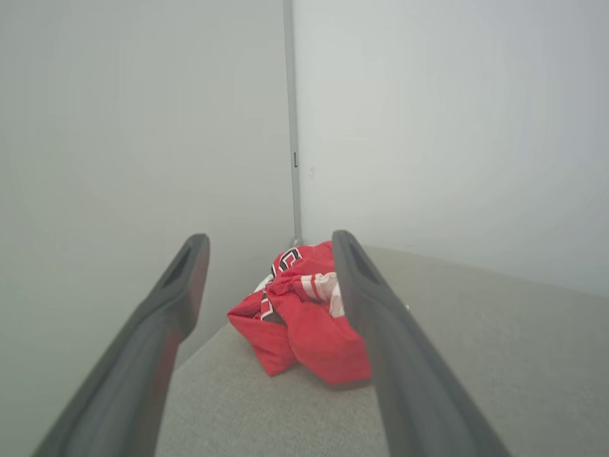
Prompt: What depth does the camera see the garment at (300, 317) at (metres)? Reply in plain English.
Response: The garment at (300, 317) sits 0.296 meters from the camera.

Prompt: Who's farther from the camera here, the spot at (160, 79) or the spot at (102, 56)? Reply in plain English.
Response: Of the two, the spot at (160, 79) and the spot at (102, 56), the farther is the spot at (160, 79).

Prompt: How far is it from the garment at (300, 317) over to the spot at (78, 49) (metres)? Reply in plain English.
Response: The garment at (300, 317) and the spot at (78, 49) sit about 0.395 meters from each other.

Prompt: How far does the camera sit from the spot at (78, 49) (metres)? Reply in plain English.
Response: The distance from the camera to the spot at (78, 49) is 0.335 meters.

